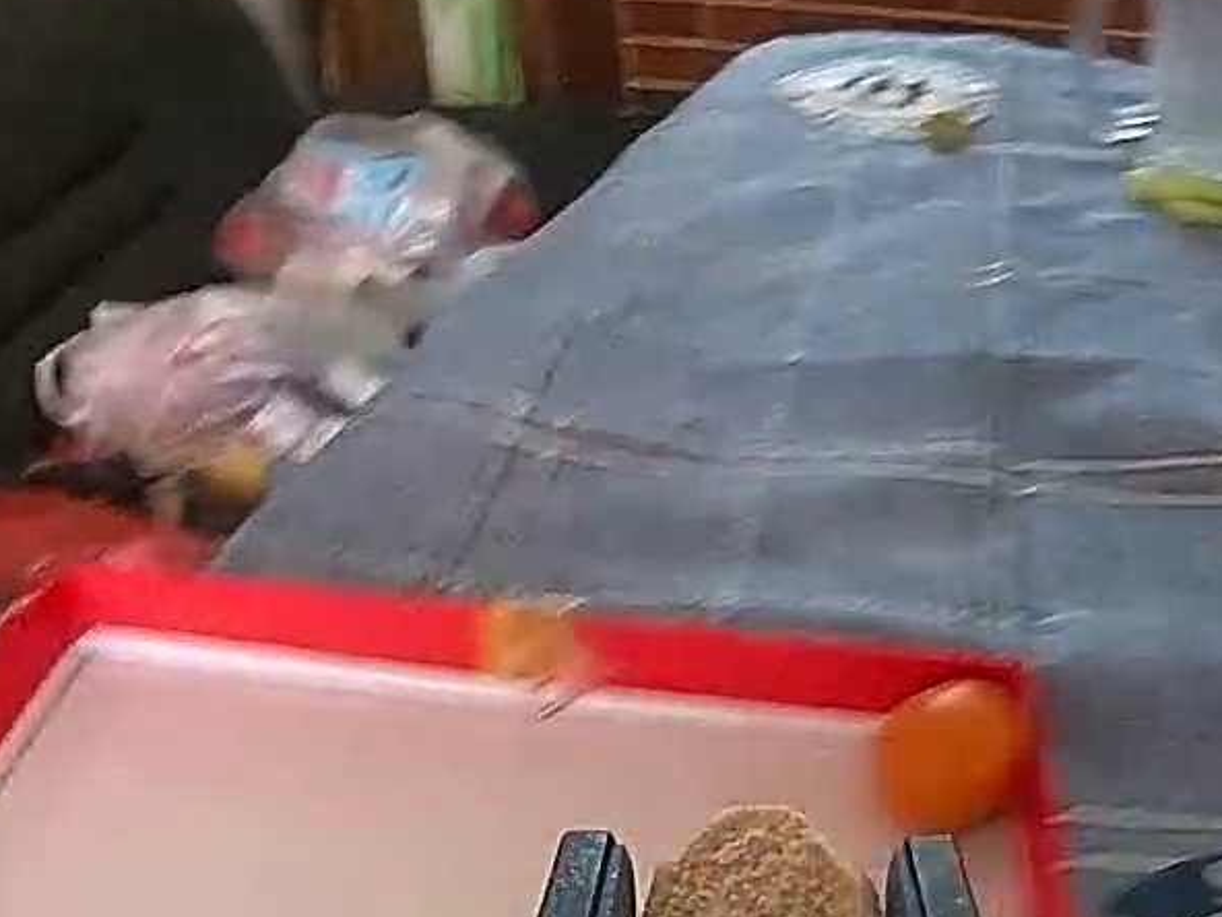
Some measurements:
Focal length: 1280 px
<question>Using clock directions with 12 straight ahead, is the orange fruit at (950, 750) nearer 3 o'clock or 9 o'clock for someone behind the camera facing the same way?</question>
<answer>3 o'clock.</answer>
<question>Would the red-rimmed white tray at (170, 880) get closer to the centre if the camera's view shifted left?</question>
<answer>Yes.</answer>
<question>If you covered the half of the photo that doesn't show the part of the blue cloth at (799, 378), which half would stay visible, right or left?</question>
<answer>Right.</answer>
